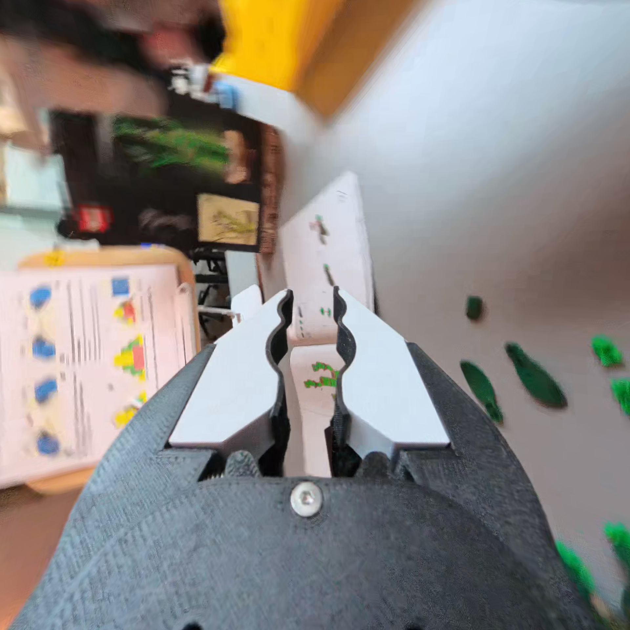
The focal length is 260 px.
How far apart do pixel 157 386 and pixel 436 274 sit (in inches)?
16.12

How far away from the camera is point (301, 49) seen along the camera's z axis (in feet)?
1.069

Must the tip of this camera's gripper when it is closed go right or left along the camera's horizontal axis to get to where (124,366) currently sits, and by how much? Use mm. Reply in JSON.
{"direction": "left", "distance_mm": 283}

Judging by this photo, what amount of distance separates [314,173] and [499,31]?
21.5 centimetres

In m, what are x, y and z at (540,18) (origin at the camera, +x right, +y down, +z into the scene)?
(0.139, -0.183, 0.163)

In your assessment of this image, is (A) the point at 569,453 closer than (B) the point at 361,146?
Yes

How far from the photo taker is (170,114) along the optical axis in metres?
0.328

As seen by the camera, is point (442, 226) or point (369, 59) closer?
point (442, 226)

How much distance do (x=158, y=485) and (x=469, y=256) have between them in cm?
23.1

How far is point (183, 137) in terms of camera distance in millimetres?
341

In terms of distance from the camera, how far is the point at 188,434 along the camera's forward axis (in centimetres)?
6.5

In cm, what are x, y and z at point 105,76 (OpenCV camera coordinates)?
(-12.4, -14.1, 15.6)

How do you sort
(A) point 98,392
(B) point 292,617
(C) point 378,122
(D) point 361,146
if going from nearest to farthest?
(B) point 292,617
(C) point 378,122
(D) point 361,146
(A) point 98,392

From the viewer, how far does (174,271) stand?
41.9 cm

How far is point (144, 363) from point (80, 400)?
9.0 cm

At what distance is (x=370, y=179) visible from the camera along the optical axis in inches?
11.02

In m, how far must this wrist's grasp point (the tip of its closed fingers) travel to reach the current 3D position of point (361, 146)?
0.222

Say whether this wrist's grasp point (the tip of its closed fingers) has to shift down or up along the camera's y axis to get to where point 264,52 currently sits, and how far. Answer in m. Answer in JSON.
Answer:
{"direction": "up", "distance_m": 0.301}

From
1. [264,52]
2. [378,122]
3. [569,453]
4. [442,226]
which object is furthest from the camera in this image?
[264,52]

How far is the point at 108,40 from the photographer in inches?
6.04

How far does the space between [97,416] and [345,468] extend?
1.161 ft

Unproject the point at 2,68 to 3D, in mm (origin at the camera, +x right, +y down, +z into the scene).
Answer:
(-166, -131, 140)

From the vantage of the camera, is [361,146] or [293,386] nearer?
[361,146]

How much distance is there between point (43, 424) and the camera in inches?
14.11

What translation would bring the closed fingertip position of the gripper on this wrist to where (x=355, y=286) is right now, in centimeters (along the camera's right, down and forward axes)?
(4.7, -1.8, 15.3)

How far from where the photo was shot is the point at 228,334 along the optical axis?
100mm

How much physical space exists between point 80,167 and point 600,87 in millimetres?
448
